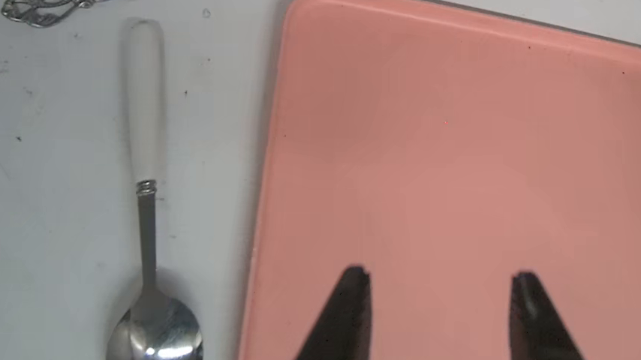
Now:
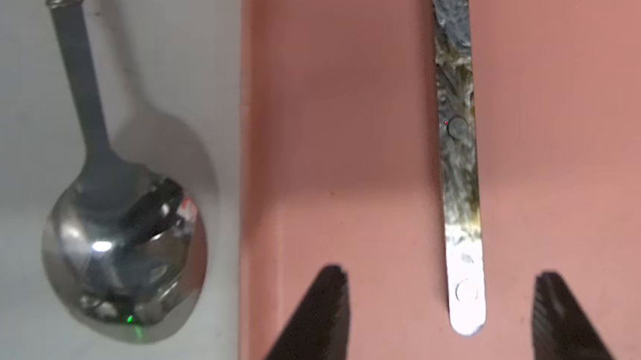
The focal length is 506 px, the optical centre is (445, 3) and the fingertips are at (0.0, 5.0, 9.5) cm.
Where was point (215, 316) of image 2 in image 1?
out of view
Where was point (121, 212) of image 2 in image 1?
[158, 328]
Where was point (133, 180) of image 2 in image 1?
[170, 309]
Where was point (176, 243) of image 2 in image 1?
out of view
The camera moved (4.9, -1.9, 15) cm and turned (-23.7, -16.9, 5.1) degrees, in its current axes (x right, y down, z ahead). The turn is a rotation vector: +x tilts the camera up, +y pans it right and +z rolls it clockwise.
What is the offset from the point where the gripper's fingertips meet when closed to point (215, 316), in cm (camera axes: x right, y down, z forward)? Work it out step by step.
In image 1: out of view, so can't triangulate
Depth ~ 15.2 cm
Right of the camera ~ -6.9 cm
Down from the camera ~ 8.8 cm
From the fingertips = (right, down, depth) - fingertips = (-6.9, 8.8, 15.2) - (0.0, 5.0, 9.5) = (-6.9, 3.8, 5.7) cm
Between the fingers? no
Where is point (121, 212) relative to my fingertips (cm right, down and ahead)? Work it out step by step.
In image 1: (158, 328)
Lens distortion: small
With the camera's turn undone = (158, 328) rotated by (23.7, 16.9, -5.1) degrees = (373, 78)
Shift in x = 373 - 121 = 252 px
Pixels from centre = 373 - 445 = -72 px
Depth = (focal length * move right - pixels from centre * move ahead) / shift = (506 * 4.9 - (-72) * 15) / 252 = (2479.4 - (-1080)) / 252 = 3559.4 / 252 = 14.1 cm
Right of the camera ~ -9.0 cm
Down from the camera ~ 5.5 cm
From the fingertips = (right, down, depth) - fingertips = (-9.0, 5.5, 14.1) - (0.0, 5.0, 9.5) = (-9.0, 0.5, 4.6) cm
Between the fingers? no
